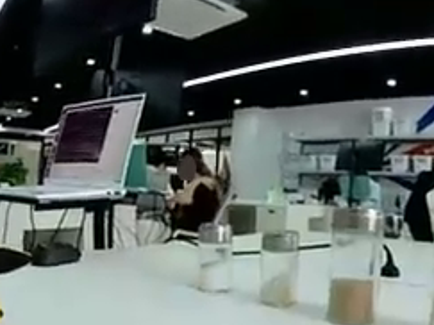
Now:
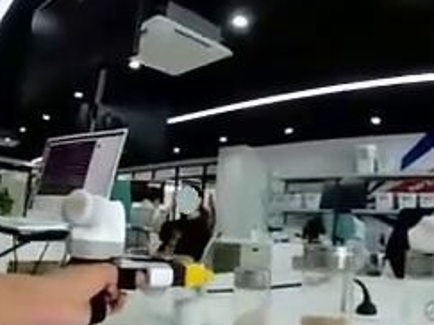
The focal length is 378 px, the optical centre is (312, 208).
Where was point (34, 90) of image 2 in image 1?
[47, 59]
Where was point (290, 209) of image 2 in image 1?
[305, 171]
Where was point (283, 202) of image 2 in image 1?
[298, 164]
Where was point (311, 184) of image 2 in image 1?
[326, 146]
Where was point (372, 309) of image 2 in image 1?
[395, 272]
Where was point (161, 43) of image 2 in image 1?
[175, 8]
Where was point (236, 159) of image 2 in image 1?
[251, 121]
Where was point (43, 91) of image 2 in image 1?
[57, 61]
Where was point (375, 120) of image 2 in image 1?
[391, 82]
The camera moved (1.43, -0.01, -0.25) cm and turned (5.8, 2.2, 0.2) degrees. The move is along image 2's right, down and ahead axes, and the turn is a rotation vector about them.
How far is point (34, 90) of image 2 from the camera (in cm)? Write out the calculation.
In image 1: (47, 59)
Lens distortion: too large to triangulate
Depth by eye ≈ 86.0 cm
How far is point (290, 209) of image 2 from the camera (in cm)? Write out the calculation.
In image 1: (305, 171)
Lens distortion: small
With the camera's turn undone = (305, 171) rotated by (-5.8, -2.2, -0.2) degrees = (290, 209)
Shift in x = 290 − 290 = 0 px, too small to triangulate
Depth by eye ≈ 586.2 cm
